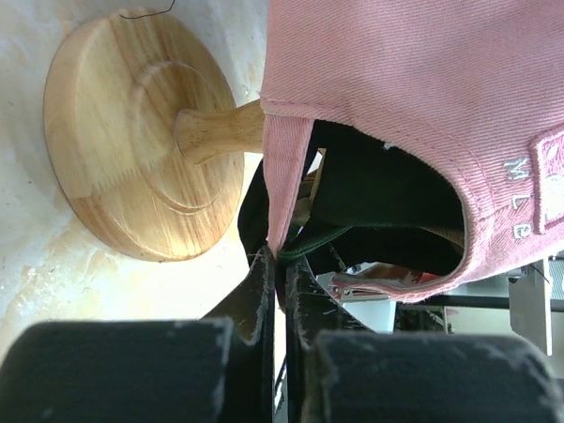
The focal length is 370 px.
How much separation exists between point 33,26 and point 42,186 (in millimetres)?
69

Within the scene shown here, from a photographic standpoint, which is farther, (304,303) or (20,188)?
(20,188)

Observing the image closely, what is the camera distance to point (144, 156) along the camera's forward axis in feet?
0.617

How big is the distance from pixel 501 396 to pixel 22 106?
0.188 m

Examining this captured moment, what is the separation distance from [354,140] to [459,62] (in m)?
0.040

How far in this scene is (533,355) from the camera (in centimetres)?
3.3

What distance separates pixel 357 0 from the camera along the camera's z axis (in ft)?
0.359

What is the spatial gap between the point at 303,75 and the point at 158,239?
12.7 centimetres

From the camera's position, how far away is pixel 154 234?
0.197 metres

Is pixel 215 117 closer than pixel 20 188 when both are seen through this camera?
No

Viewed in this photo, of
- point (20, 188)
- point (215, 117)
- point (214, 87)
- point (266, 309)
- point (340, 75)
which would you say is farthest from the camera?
point (214, 87)

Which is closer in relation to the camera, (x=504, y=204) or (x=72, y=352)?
(x=72, y=352)

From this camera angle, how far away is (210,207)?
240 millimetres

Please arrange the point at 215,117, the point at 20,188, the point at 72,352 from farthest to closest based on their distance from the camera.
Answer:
the point at 215,117
the point at 20,188
the point at 72,352

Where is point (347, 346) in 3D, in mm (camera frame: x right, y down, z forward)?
(6, 12, 33)

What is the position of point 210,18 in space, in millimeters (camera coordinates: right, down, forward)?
(-54, -147, 276)

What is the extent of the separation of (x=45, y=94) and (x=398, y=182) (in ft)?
0.510

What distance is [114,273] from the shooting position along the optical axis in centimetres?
19.6

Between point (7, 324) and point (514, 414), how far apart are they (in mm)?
179

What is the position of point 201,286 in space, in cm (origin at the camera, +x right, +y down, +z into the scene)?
(-5.9, 5.4, 26.5)

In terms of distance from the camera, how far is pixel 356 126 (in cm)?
11.1

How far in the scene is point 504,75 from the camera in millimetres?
112

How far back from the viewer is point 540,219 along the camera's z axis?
0.387 feet
